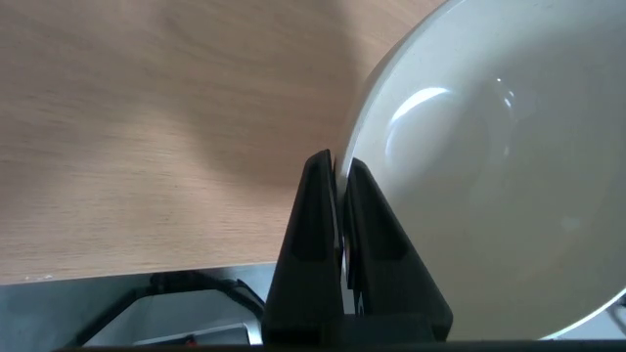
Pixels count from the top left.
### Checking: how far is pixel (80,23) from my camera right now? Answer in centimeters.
It's about 11.1 cm away.

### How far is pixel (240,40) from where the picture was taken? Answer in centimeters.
Estimated at 15.0 cm.

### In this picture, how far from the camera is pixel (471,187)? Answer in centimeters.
Pixel (471,187) sits about 17.3 cm away.

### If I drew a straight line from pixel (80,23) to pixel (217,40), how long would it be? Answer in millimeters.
Best guess: 51 mm.

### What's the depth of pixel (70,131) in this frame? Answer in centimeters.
Estimated at 10.7 cm.

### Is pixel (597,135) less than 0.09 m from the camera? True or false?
False.

